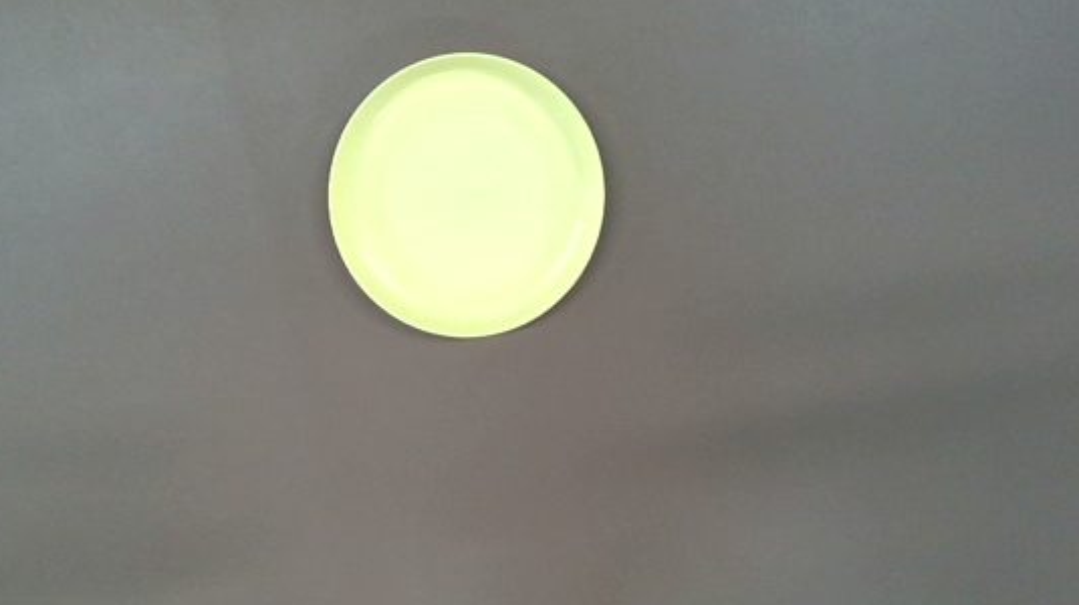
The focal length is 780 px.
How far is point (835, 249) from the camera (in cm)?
53.6
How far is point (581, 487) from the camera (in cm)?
60.2
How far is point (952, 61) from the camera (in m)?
0.50
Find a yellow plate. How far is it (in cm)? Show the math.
Pixel: (466, 192)
Edges: (466, 53), (466, 337)
Size in pixels = 337 - 53 = 284 px
Real size ≈ 18.7 cm
Depth = focal length · real size / size in pixels = 780 · 18.7 / 284 = 51.4 cm
